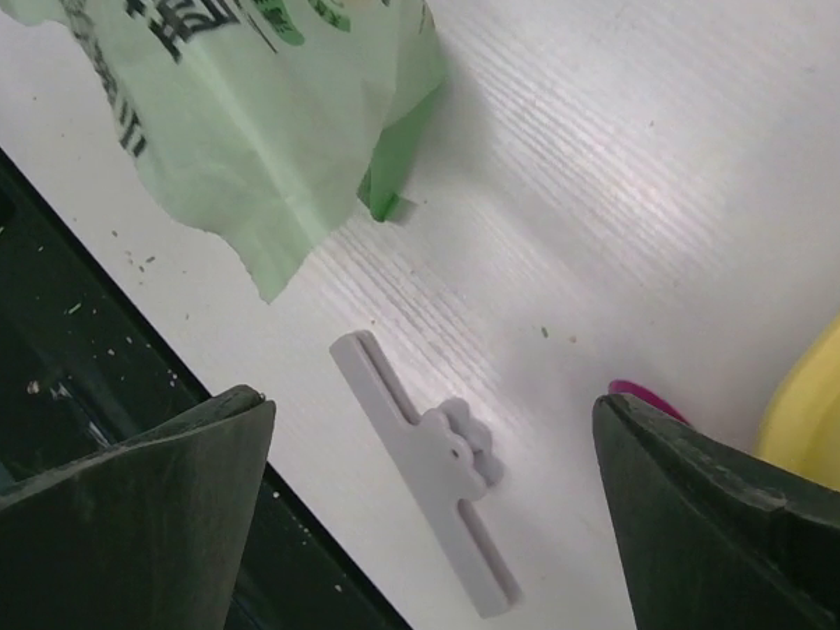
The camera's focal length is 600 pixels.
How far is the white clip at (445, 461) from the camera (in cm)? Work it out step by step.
Physical size ~ 4.8 cm
Edges: (406, 484), (490, 436)
Size in pixels = sqrt((490 - 406)**2 + (484 - 436)**2) = 97 px
Depth = focal length * physical size / size in pixels = 600 * 4.8 / 97 = 29.7 cm
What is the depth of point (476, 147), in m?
0.281
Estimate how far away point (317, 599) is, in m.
0.313
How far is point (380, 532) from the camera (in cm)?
30.2
